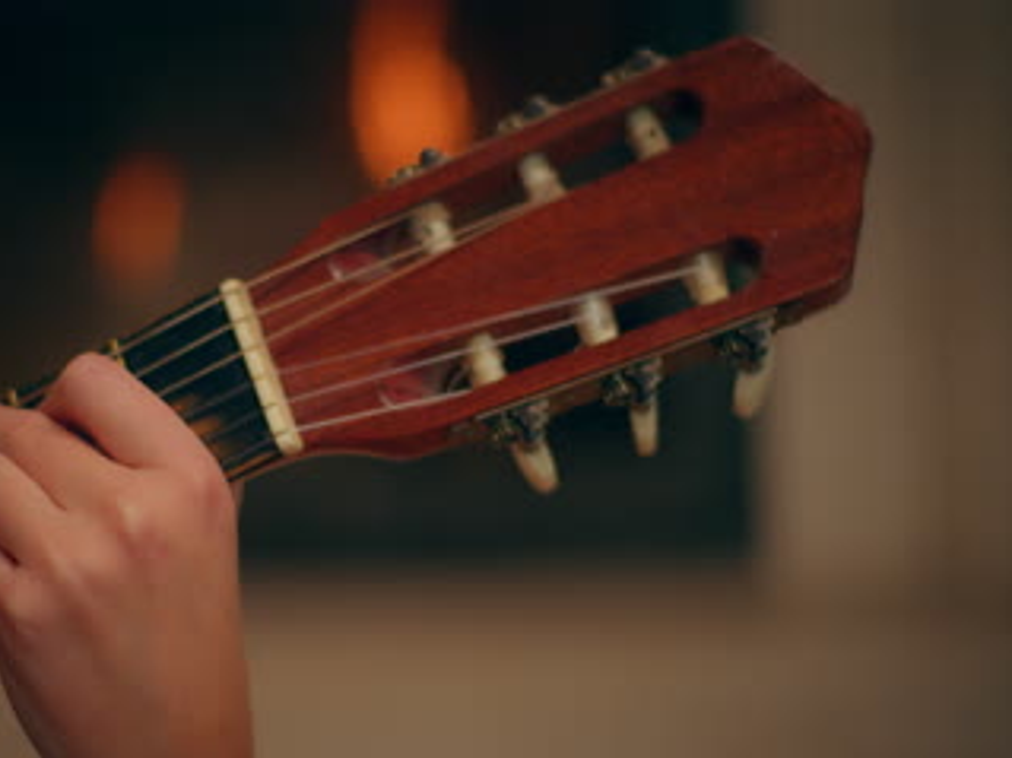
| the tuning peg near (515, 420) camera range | 27.5 centimetres |
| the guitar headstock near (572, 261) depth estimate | 27.9 centimetres |
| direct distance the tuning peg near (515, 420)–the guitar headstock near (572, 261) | 5.0 centimetres |
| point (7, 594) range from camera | 25.8 centimetres |
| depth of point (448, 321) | 28.5 centimetres |
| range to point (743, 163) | 26.7 centimetres |
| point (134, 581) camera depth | 25.3 centimetres |
